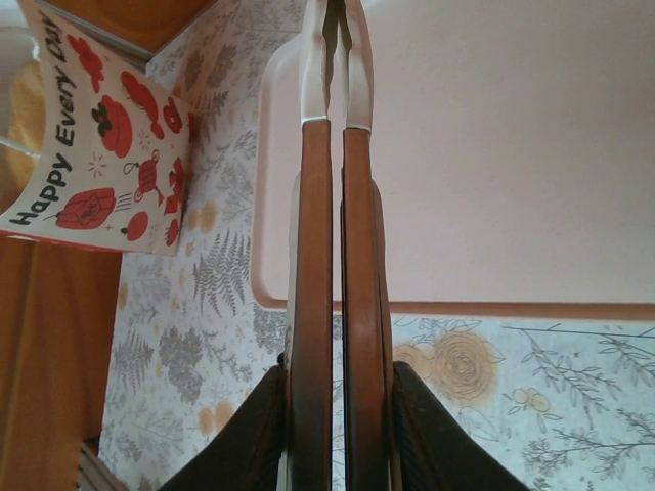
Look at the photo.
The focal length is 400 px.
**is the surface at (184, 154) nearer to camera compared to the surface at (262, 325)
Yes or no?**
no

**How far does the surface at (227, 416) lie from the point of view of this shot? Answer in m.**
0.417 meters

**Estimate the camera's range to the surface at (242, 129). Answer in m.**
0.469 meters

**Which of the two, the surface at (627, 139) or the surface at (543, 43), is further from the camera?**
the surface at (543, 43)

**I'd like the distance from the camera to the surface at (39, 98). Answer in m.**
0.361 meters

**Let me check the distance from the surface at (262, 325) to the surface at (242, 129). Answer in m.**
0.232 meters

